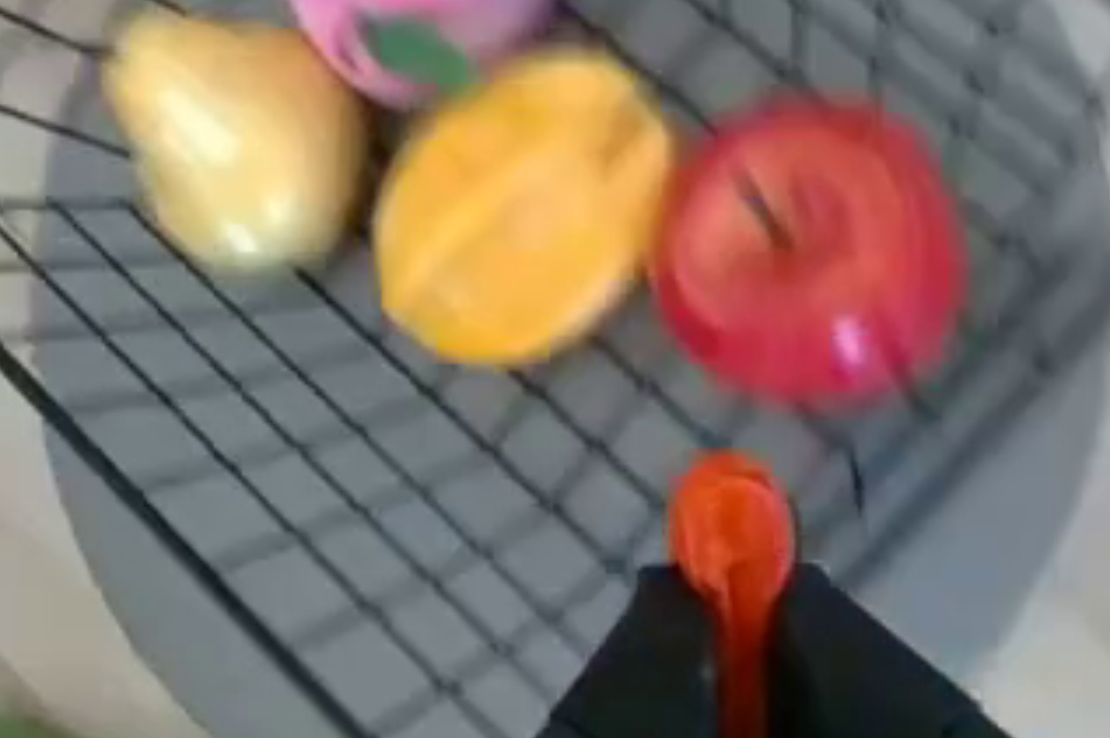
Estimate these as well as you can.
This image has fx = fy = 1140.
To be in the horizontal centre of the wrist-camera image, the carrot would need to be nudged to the left.
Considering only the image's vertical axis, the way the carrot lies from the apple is down.
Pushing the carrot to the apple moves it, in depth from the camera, farther
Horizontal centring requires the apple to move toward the left.
